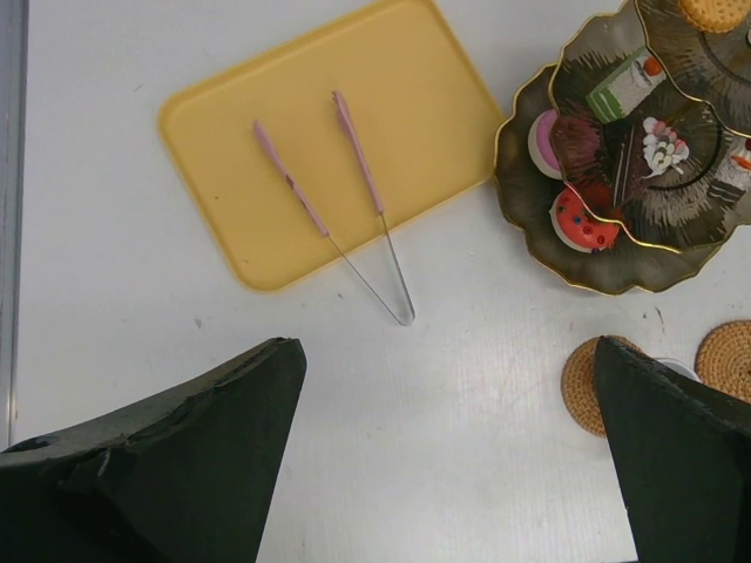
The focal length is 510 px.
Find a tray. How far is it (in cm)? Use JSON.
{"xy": [386, 55], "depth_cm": 52.4}
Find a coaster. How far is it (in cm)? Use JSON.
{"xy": [745, 364], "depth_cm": 51.6}
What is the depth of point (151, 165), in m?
0.491
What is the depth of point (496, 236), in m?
0.510
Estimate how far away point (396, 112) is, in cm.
51.6
